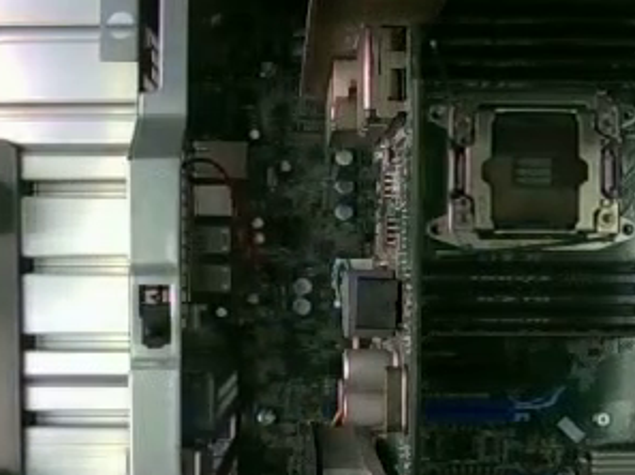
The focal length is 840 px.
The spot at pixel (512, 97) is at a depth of 41.7 centimetres.
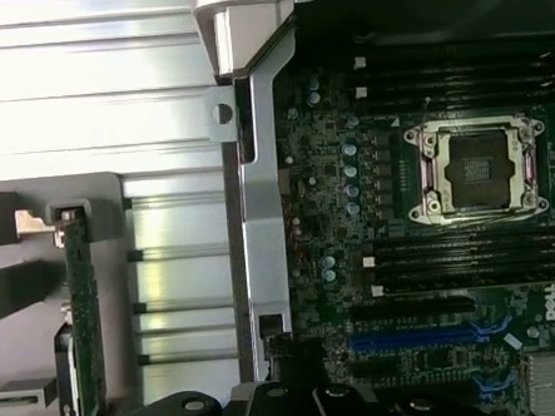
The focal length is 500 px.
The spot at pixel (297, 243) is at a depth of 35.0 centimetres.
